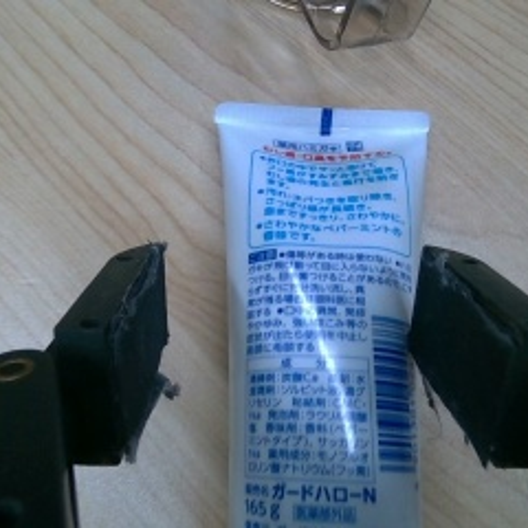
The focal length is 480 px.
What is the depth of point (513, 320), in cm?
7.1
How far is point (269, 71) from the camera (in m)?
0.152
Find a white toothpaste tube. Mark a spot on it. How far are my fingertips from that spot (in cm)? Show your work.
Where the fingertips would meet: at (289, 300), depth ≈ 11.2 cm
White toothpaste tube: at (320, 306), depth ≈ 10.5 cm
Forward = object depth - fingertip depth = 10.5 - 11.2 = -0.7 cm
Right of the fingertips ≈ 0.6 cm
Down from the fingertips ≈ 0.1 cm
Total distance = √(forward² + right² + down²) = √((-0.7)² + 0.6² + 0.1²) = 0.9 cm
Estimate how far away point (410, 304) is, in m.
0.106
